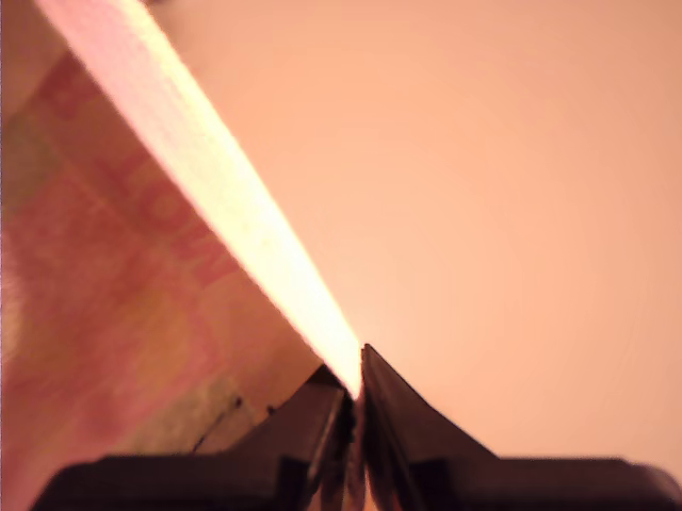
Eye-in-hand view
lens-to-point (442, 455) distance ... 79 mm
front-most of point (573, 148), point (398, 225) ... point (573, 148)
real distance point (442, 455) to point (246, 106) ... 599 mm
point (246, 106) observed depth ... 616 mm
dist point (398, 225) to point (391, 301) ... 99 mm
